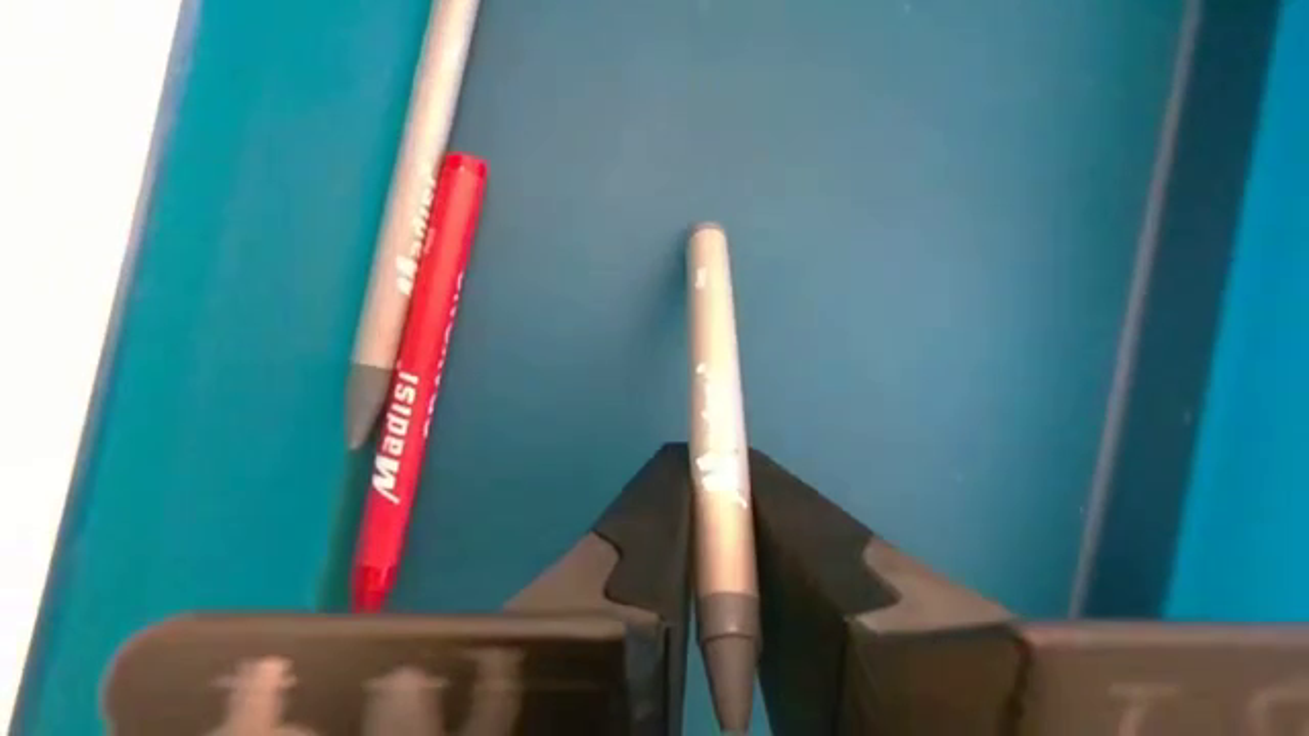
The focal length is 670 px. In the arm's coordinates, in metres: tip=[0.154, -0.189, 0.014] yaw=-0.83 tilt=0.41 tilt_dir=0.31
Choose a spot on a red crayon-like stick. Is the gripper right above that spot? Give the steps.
Red crayon-like stick: at (420, 389)
Where the gripper would land: (680, 460)
Gap right in the image ~ -0.050 m
Gap up in the image ~ 0.015 m
Image right, in the arm's axes = (cos(yaw), sin(yaw)) = (cos(-0.83), sin(-0.83)) = (0.675, -0.738)
Image up, in the arm's axes = (-sin(yaw), cos(yaw)) = (0.738, 0.675)
Move = gap right * image right + gap up * image up = -0.050 * (0.675, -0.738) + 0.015 * (0.738, 0.675) = (-0.023, 0.047) m
Target = tip + move = (0.154, -0.189) + (-0.023, 0.047) = (0.131, -0.142) m
Distance to move = sqrt((-0.023)**2 + 0.047**2) = 0.052 m
Lined up (within 0.02 m)? 0.052 >= 0.02, so no
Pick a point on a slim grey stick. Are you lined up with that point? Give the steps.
Slim grey stick: at (710, 369)
Where the gripper would land: (680, 460)
Gap right in the image ~ -0.002 m
Gap up in the image ~ 0.019 m
Image right, in the arm's axes = (cos(yaw), sin(yaw)) = (cos(-0.83), sin(-0.83)) = (0.675, -0.738)
Image up, in the arm's axes = (-sin(yaw), cos(yaw)) = (0.738, 0.675)
Move = gap right * image right + gap up * image up = -0.002 * (0.675, -0.738) + 0.019 * (0.738, 0.675) = (0.013, 0.014) m
Target = tip + move = (0.154, -0.189) + (0.013, 0.014) = (0.167, -0.175) m
Distance to move = sqrt(0.013**2 + 0.014**2) = 0.019 m
Lined up (within 0.02 m)? 0.019 < 0.02, so yes
